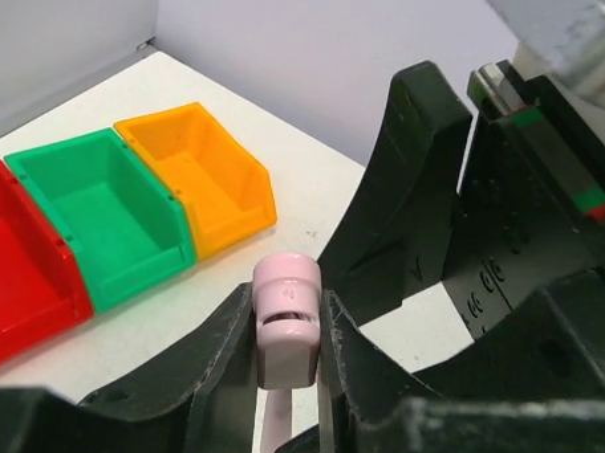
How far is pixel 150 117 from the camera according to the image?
620 millimetres

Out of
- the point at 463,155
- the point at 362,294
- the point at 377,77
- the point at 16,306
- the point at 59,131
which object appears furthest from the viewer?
the point at 377,77

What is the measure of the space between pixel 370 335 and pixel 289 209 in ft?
0.666

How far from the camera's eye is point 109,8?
75.7cm

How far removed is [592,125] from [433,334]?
0.560 m

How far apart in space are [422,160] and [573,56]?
0.202 ft

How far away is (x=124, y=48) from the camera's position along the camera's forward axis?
83.6 centimetres

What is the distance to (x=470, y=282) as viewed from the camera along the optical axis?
165 millimetres

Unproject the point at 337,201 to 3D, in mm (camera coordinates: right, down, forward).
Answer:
(50, -34, 743)

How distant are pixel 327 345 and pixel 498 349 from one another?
0.134 ft

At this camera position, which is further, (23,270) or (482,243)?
(23,270)

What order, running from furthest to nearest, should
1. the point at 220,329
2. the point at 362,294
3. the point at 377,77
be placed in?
the point at 377,77
the point at 362,294
the point at 220,329

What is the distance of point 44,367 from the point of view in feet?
1.561

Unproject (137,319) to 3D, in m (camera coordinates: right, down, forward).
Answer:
(-0.170, 0.096, 0.535)

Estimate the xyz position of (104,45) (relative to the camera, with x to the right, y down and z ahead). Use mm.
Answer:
(-298, -272, 789)

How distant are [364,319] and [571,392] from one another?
3.99 inches

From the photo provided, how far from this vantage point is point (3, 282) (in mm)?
514

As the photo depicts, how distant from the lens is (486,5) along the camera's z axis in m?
0.645

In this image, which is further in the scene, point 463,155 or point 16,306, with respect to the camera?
point 16,306

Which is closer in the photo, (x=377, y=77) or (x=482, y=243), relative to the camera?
(x=482, y=243)

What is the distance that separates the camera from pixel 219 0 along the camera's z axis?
0.800 m

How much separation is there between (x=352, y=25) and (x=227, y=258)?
374mm

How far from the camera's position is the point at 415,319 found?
643mm
